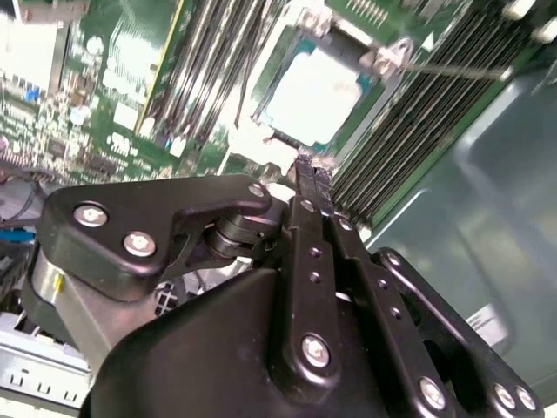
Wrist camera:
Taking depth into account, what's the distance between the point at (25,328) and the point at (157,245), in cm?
22.1 centimetres
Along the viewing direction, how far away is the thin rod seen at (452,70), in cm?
18.9 centimetres
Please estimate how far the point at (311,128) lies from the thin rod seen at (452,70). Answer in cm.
8.3 centimetres
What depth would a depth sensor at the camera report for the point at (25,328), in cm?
22.7 centimetres
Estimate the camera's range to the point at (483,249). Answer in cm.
16.3 centimetres
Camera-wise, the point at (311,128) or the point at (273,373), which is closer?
The point at (273,373)
